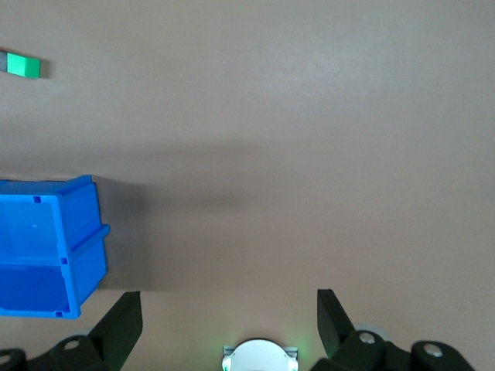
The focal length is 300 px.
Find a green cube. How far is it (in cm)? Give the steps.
Pixel: (23, 66)
Opposite edges: (21, 76), (25, 56)
Apparent size = sqrt((25 - 21)^2 + (76 - 56)^2) = 20 px
Actual size ≈ 3.7 cm
Distance = focal length * actual size / apparent size = 300 * 3.7 / 20 = 55.5 cm
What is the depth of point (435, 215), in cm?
61.9
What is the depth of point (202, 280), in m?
0.701
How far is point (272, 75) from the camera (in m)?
0.564
